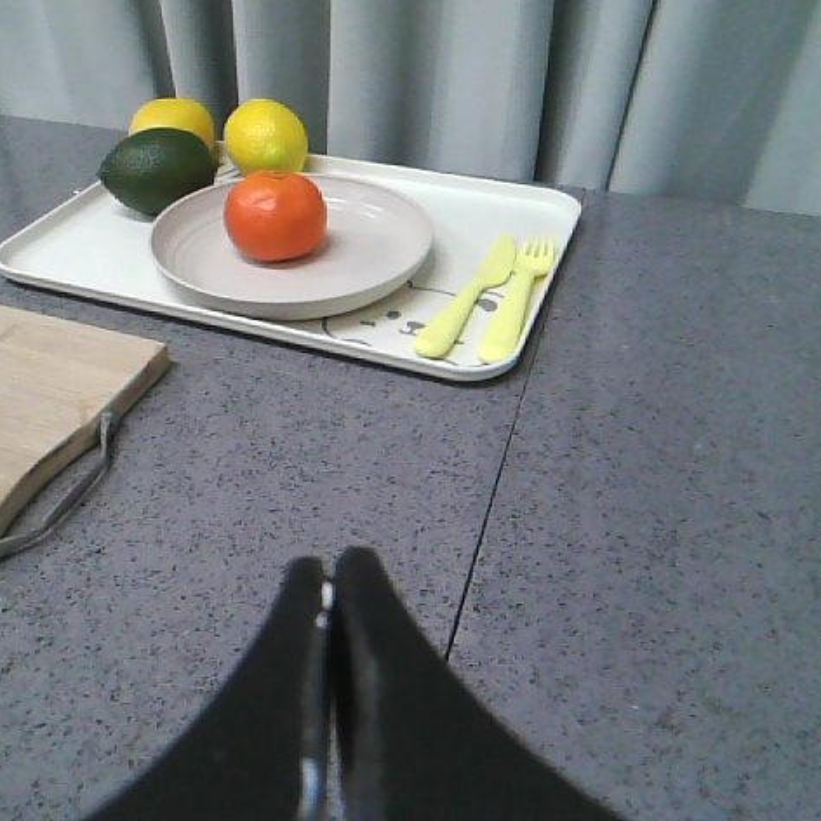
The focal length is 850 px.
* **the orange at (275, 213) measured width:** 6.9 cm
